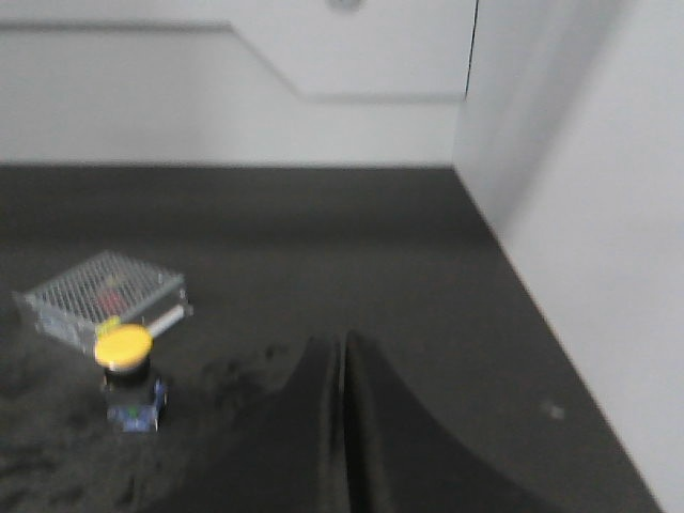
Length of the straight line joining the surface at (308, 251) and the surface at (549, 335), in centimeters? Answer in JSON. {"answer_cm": 29.0}
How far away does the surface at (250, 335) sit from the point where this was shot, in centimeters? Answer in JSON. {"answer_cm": 50.9}
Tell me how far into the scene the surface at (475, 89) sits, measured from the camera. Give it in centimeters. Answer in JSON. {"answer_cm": 80.3}
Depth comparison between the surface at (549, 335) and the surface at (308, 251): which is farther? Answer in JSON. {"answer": "surface at (308, 251)"}
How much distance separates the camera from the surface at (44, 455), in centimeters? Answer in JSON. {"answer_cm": 38.6}
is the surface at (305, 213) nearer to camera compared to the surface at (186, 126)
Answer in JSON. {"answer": true}
